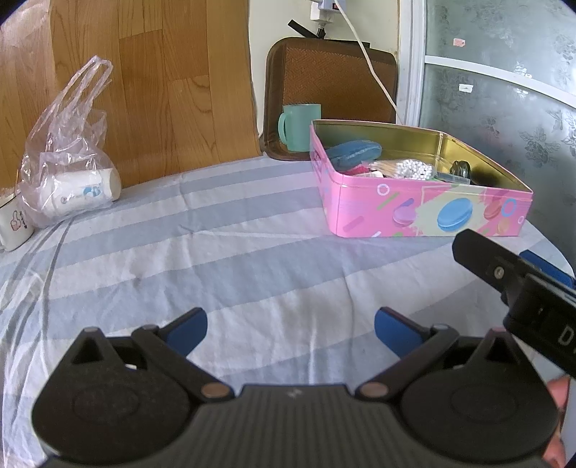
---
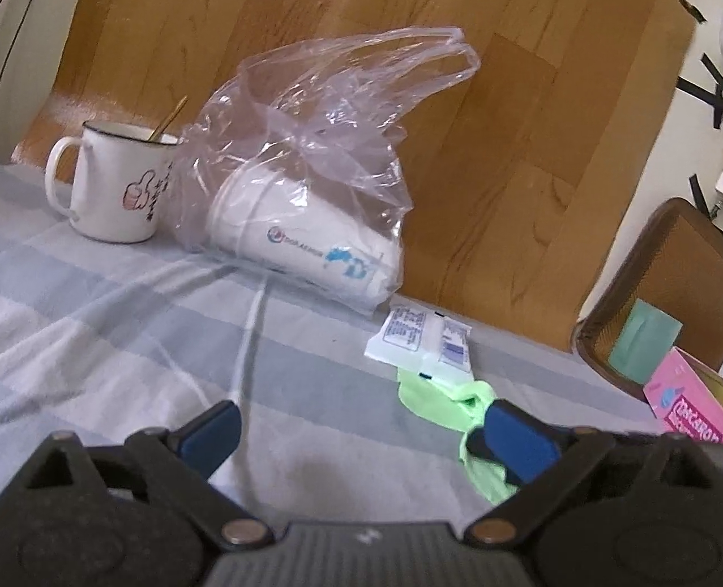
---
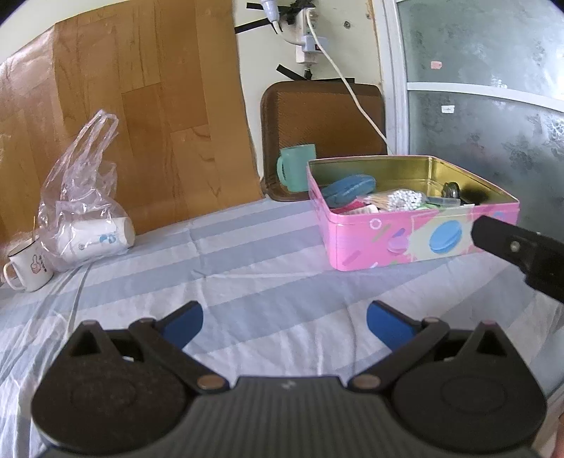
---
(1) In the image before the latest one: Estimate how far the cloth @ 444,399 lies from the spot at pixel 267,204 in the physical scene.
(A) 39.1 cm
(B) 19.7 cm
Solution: B
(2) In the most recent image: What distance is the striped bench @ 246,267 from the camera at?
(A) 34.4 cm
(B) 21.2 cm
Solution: A
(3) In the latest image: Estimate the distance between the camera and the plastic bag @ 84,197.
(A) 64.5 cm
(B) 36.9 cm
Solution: B
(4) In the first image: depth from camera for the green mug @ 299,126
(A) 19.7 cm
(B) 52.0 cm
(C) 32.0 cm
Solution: B
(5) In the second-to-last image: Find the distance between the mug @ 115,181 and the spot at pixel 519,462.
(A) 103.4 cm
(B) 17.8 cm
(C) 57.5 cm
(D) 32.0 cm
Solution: D
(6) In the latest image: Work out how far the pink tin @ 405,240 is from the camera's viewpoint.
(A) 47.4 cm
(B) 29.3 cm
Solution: B
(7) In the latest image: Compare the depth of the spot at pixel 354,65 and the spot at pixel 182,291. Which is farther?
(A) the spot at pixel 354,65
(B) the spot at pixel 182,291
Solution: A
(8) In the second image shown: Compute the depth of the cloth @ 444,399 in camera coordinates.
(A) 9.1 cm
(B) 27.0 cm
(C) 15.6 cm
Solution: B
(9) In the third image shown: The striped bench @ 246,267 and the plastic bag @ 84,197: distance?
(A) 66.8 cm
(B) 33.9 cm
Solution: B
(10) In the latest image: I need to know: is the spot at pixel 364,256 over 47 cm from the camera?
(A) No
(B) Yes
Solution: A
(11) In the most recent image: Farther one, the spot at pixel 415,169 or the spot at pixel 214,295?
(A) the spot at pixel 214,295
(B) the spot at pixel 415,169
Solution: B
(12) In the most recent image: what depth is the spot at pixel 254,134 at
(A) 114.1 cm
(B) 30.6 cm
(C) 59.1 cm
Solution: C
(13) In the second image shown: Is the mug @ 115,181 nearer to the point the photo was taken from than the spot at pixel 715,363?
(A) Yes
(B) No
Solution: A
